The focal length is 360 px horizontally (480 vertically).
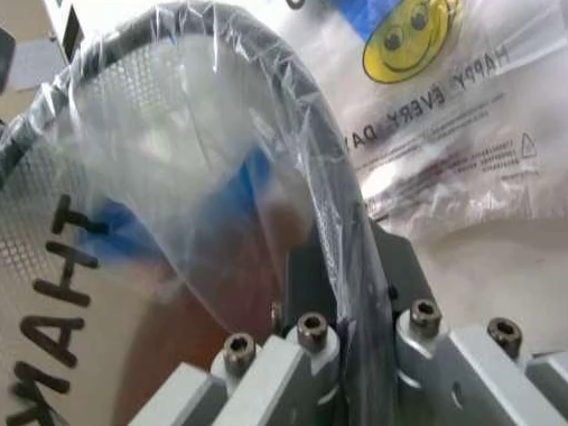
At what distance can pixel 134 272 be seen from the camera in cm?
21.0

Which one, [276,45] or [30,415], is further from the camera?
[30,415]

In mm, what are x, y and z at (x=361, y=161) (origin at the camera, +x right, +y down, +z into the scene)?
(91, -45, 426)

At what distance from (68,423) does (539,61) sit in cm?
36.1

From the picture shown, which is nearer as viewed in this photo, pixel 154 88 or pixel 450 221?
pixel 154 88

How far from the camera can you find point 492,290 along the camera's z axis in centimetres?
40.6

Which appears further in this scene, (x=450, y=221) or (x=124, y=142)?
(x=450, y=221)

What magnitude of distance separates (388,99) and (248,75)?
1.012 ft

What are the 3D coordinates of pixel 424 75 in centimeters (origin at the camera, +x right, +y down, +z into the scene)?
(14.7, -10.8, 37.9)

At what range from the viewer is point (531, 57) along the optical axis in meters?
0.27

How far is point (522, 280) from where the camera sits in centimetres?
39.0

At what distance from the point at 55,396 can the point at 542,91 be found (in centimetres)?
35.8

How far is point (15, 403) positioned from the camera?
0.19 m

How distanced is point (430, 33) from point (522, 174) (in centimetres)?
13.7

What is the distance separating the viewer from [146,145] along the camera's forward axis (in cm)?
17.4

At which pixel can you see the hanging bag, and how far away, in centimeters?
[437,70], 36.5 centimeters

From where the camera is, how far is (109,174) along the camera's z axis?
18.3 centimetres

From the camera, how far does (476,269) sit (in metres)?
0.41
